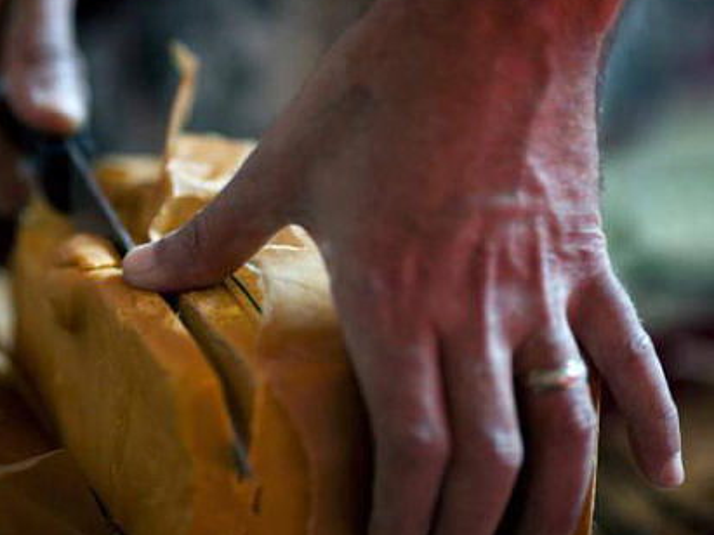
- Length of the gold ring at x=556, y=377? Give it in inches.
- Approx. 0.8 in.
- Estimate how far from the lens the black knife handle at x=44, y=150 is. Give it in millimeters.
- Approx. 817 mm.
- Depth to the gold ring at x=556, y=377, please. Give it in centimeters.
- Approx. 57.7 cm.
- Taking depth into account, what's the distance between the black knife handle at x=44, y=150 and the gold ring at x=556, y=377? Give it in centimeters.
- Approx. 30.6 cm.
